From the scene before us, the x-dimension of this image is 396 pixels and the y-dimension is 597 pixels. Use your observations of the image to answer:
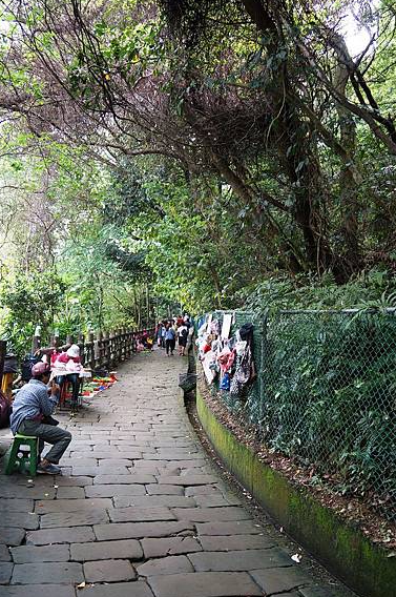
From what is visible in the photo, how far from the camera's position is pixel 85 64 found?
7.21 meters

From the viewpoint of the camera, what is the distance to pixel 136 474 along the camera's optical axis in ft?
21.5

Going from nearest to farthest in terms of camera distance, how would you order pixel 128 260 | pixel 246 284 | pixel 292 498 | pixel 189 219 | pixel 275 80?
pixel 292 498 < pixel 275 80 < pixel 246 284 < pixel 189 219 < pixel 128 260

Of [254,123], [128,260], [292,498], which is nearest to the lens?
[292,498]

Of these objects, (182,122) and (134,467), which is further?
(182,122)

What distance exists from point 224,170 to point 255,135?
90cm

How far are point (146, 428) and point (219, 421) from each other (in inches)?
84.3

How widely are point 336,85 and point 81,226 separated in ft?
58.2

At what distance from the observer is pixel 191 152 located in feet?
30.2

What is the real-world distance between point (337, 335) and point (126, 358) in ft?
63.1

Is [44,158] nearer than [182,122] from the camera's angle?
No

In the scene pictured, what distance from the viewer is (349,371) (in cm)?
427

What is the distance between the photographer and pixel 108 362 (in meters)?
18.5

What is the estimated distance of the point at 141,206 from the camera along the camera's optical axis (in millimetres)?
18908

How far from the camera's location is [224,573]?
156 inches

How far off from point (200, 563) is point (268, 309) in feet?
9.03

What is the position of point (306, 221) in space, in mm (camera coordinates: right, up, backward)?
(1444, 1030, -7444)

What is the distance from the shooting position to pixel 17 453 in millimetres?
6361

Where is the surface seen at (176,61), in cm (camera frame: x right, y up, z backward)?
(-28, 313, -741)

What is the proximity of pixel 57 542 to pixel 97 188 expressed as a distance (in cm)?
1478

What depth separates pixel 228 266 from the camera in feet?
38.2

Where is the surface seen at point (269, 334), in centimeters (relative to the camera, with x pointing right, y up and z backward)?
(76, -39, -596)
